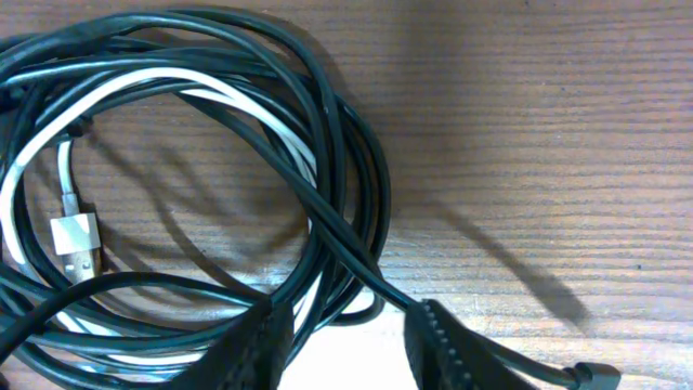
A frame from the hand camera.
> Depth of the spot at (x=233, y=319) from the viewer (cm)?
Roughly 13.6 centimetres
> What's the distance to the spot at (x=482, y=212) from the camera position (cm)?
Roughly 13.6 centimetres
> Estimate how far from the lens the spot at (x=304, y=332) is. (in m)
Roughly 0.128 metres
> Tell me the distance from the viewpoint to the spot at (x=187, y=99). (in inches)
Roughly 5.0 inches
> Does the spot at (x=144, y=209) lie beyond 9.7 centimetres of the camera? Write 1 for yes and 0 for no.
1
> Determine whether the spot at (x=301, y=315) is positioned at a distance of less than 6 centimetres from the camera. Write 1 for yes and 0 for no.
0
